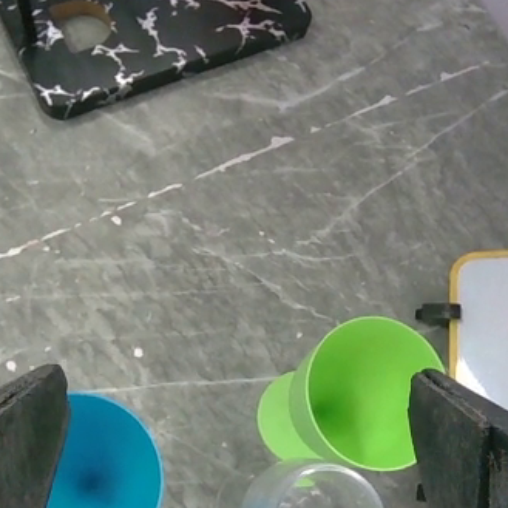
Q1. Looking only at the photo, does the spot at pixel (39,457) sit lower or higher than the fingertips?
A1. The spot at pixel (39,457) is lower in the photo.

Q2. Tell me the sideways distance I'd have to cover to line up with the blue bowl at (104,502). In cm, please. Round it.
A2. About 10 centimeters to the left, I think.

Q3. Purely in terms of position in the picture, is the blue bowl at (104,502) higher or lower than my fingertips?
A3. In the picture, the blue bowl at (104,502) appears lower than the fingertips.

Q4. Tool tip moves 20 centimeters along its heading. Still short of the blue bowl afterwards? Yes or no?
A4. no

